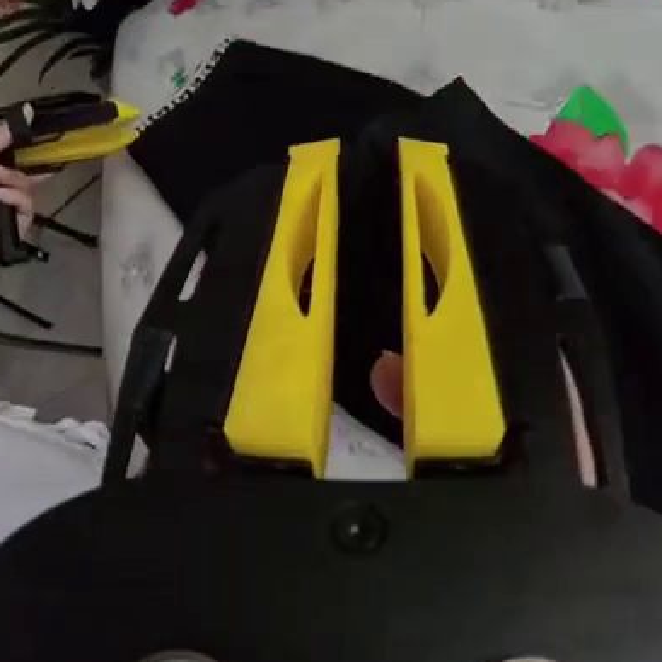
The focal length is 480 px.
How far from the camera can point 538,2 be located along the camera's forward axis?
1.053ft

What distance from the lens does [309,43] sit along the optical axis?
1.451 feet

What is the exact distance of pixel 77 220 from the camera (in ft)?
7.790

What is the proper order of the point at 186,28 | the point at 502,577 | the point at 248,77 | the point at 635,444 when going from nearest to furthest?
the point at 502,577
the point at 635,444
the point at 248,77
the point at 186,28

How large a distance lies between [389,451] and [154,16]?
784 mm

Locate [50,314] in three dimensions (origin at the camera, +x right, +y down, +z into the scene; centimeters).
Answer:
(-140.8, 0.4, 223.8)

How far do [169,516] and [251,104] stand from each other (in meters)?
0.465

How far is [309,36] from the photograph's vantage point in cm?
44.7

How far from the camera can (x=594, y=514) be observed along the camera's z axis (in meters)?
0.054

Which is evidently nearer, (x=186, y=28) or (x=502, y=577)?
(x=502, y=577)

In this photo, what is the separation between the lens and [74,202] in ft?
7.965

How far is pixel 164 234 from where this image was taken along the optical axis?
443 mm

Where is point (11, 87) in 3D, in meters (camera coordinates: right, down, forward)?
(-1.260, -0.824, 1.436)

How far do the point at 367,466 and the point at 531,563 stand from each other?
0.809 ft

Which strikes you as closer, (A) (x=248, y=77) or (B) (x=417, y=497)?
(B) (x=417, y=497)

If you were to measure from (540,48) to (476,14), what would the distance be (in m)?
0.080

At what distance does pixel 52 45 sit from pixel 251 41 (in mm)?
1400

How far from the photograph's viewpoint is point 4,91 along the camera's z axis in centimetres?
144.1

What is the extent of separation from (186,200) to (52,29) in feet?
4.638

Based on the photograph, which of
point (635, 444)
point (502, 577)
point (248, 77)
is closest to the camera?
point (502, 577)

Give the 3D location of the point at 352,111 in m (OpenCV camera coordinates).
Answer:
(0.018, -0.184, 0.376)

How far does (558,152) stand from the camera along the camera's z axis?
0.933ft
